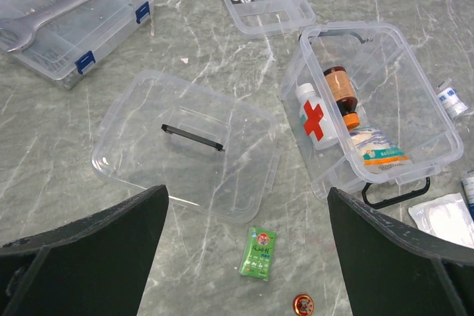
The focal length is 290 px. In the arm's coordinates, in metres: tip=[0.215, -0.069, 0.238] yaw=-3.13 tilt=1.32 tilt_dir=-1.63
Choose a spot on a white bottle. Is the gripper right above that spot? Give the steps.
White bottle: at (318, 128)
Going straight down, the gripper lands at: (206, 246)
Offset right in the picture ≈ 0.123 m
Offset up in the picture ≈ 0.141 m
Picture right, in the arm's axes = (cos(yaw), sin(yaw)) = (cos(-3.13), sin(-3.13)) = (-1.000, -0.012)
Picture up, in the arm's axes = (-sin(yaw), cos(yaw)) = (0.012, -1.000)
Move = offset right × picture right + offset up × picture up = 0.123 × (-1.000, -0.012) + 0.141 × (0.012, -1.000) = (-0.121, -0.142) m
New position = tip + move = (0.215, -0.069) + (-0.121, -0.142) = (0.094, -0.211) m
Distance to move = √((-0.121)² + (-0.142)²) = 0.187 m
Lined up (within 0.02 m)? 0.187 ≥ 0.02, so no
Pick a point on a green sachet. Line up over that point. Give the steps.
Green sachet: at (260, 243)
Going straight down, the gripper lands at: (206, 246)
Offset right in the picture ≈ 0.064 m
Offset up in the picture ≈ 0.003 m
Picture right, in the arm's axes = (cos(yaw), sin(yaw)) = (cos(-3.13), sin(-3.13)) = (-1.000, -0.012)
Picture up, in the arm's axes = (-sin(yaw), cos(yaw)) = (0.012, -1.000)
Move = offset right × picture right + offset up × picture up = 0.064 × (-1.000, -0.012) + 0.003 × (0.012, -1.000) = (-0.064, -0.004) m
New position = tip + move = (0.215, -0.069) + (-0.064, -0.004) = (0.151, -0.073) m
Distance to move = √((-0.064)² + (-0.004)²) = 0.064 m
Lined up to begin with (within 0.02 m)? 0.064 ≥ 0.02, so no
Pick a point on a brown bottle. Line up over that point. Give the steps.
Brown bottle: at (336, 74)
Going straight down, the gripper lands at: (206, 246)
Offset right in the picture ≈ 0.179 m
Offset up in the picture ≈ 0.267 m
Picture right, in the arm's axes = (cos(yaw), sin(yaw)) = (cos(-3.13), sin(-3.13)) = (-1.000, -0.012)
Picture up, in the arm's axes = (-sin(yaw), cos(yaw)) = (0.012, -1.000)
Move = offset right × picture right + offset up × picture up = 0.179 × (-1.000, -0.012) + 0.267 × (0.012, -1.000) = (-0.176, -0.269) m
New position = tip + move = (0.215, -0.069) + (-0.176, -0.269) = (0.039, -0.338) m
Distance to move = √((-0.176)² + (-0.269)²) = 0.321 m
Lined up to begin with (within 0.02 m)? 0.321 ≥ 0.02, so no
